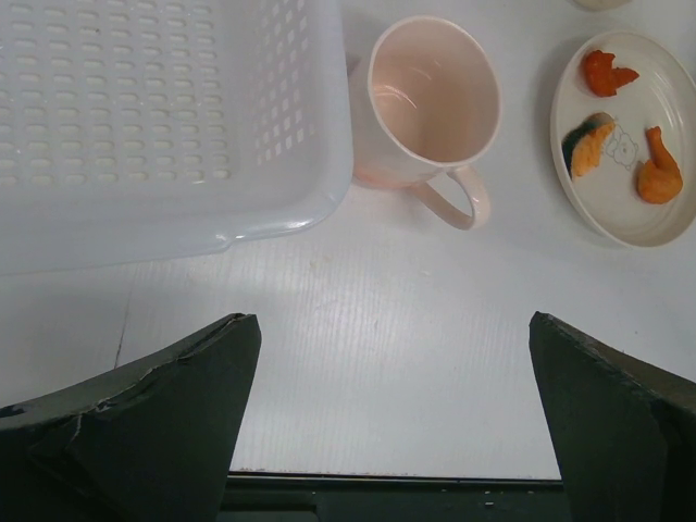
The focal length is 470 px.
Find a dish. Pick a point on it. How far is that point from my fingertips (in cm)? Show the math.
Where the fingertips would meet: at (392, 324), depth ≈ 14.9 cm
Dish: at (681, 104), depth ≈ 46.0 cm
Ahead = object depth - fingertip depth = 46.0 - 14.9 = 31.1 cm
Right of the fingertips ≈ 28.1 cm
Down from the fingertips ≈ -17.6 cm
Distance = sqrt(ahead^2 + right^2 + down^2) = sqrt(31.1^2 + 28.1^2 + (-17.6)^2) = 45.5 cm
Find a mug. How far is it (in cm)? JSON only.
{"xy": [430, 99], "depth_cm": 32.8}
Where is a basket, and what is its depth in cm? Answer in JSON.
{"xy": [92, 110], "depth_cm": 27.1}
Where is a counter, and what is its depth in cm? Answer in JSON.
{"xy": [385, 347], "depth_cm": 33.9}
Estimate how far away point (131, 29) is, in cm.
27.9
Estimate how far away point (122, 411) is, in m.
0.08
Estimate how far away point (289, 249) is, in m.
0.31
